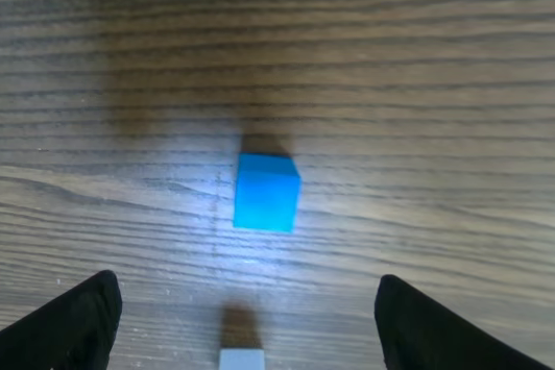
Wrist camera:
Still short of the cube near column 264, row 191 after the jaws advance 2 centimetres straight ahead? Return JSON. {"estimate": true}
